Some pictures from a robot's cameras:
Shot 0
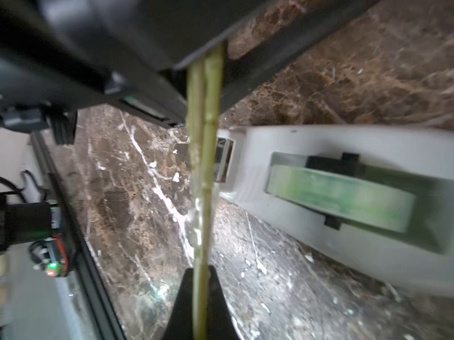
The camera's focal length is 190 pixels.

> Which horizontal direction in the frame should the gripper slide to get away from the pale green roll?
Left.
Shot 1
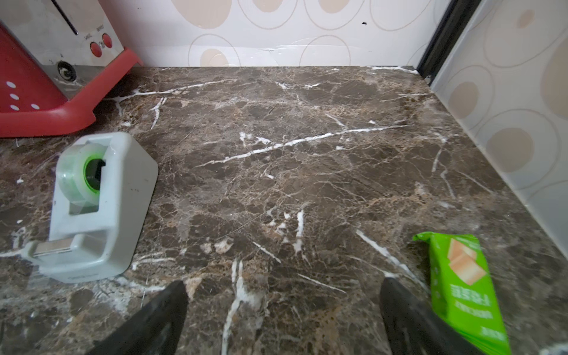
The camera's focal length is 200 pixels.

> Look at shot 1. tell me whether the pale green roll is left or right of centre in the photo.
Left.
